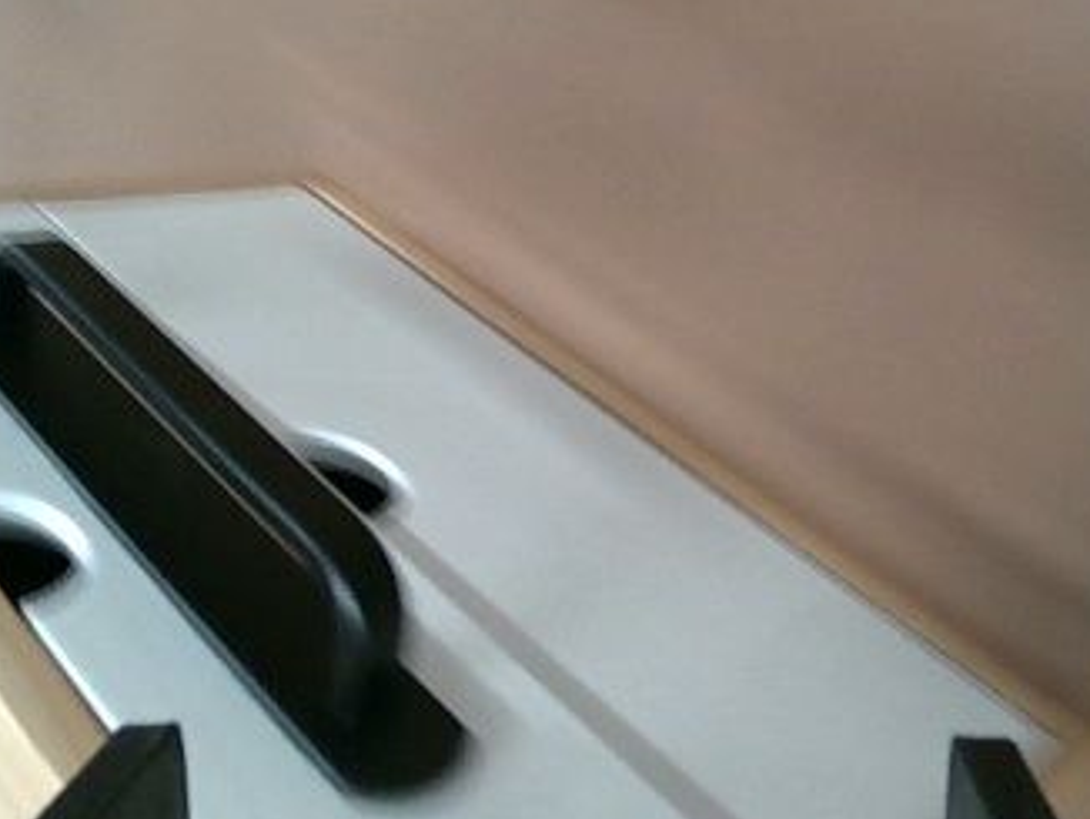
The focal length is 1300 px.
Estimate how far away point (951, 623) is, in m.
0.330
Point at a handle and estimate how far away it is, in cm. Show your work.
Location: (235, 526)
Edge pixels: (147, 568), (281, 447)
Size in pixels = sqrt((281 - 147)**2 + (568 - 447)**2) = 181 px
Real size ~ 3.8 cm
Distance = focal length * real size / size in pixels = 1300 * 3.8 / 181 = 27.3 cm
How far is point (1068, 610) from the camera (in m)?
0.313
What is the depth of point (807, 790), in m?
0.257
